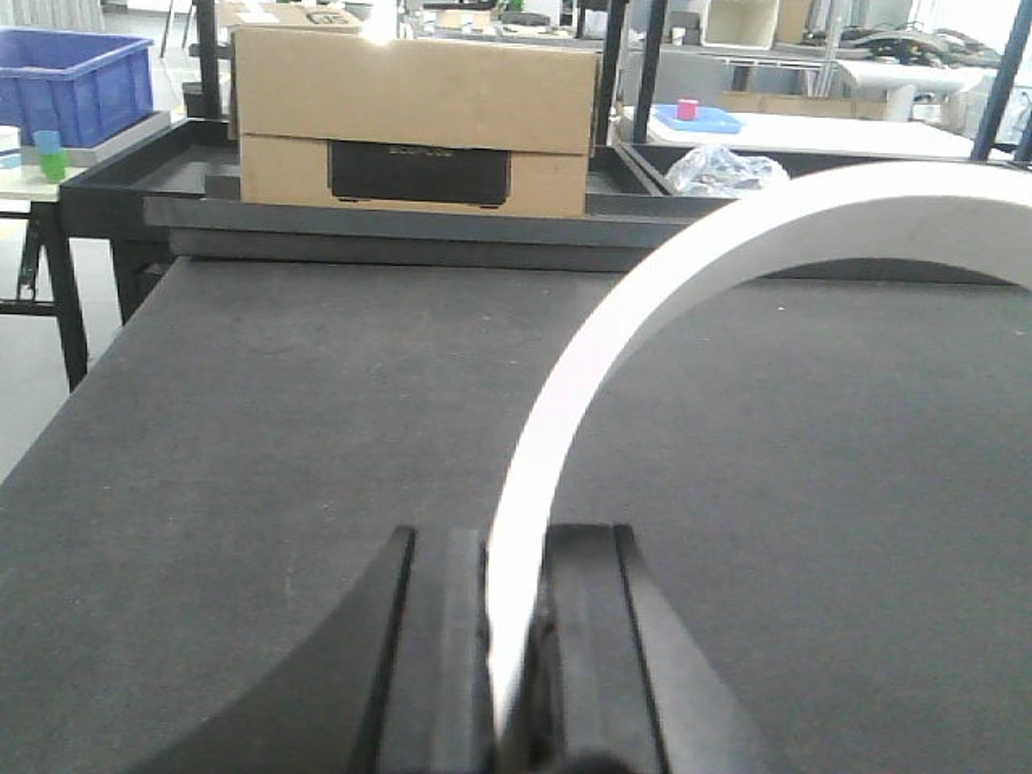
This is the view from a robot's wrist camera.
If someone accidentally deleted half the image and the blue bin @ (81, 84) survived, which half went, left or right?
right
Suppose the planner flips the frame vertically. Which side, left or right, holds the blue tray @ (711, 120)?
right
